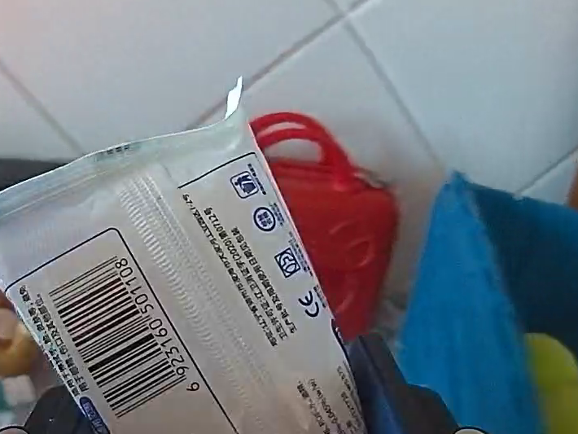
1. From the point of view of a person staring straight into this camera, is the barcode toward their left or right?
right
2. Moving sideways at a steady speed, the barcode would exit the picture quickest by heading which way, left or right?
left
